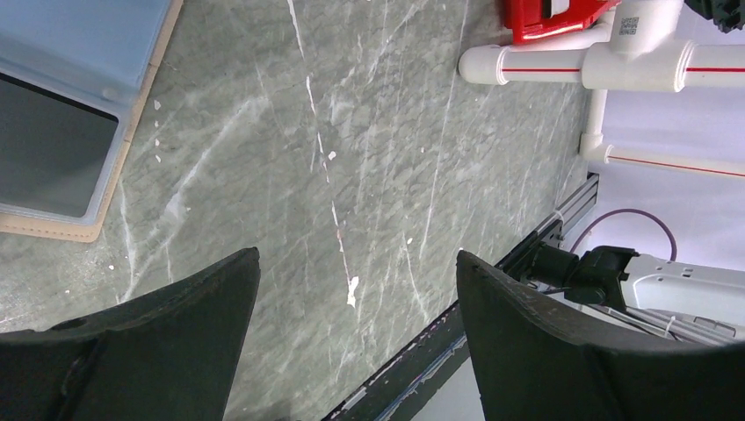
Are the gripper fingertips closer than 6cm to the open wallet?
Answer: no
